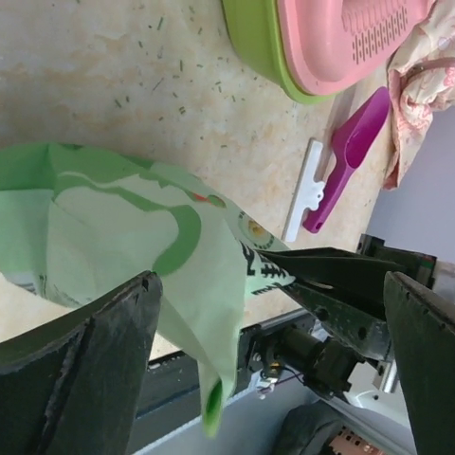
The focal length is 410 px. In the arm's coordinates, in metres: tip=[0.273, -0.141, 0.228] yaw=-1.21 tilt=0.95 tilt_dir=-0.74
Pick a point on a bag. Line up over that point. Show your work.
Bag: pixel (148, 228)
Going straight down, the gripper lands at: (142, 219)
Offset right in the image ≈ 0.000 m
Offset up in the image ≈ -0.003 m
Image right, in the arm's axes = (cos(yaw), sin(yaw)) = (cos(-1.21), sin(-1.21)) = (0.353, -0.936)
Image up, in the arm's axes = (-sin(yaw), cos(yaw)) = (0.936, 0.353)
Move = offset right × image right + offset up × image up = 0.000 × (0.353, -0.936) + (-0.003) × (0.936, 0.353) = (-0.003, -0.001) m
Goal = tip + move = (0.273, -0.141) + (-0.003, -0.001) = (0.270, -0.142) m
Length of the move = √((-0.003)² + (-0.001)²) = 0.003 m
Lined up before the move (within 0.02 m)? 0.003 < 0.02, so yes
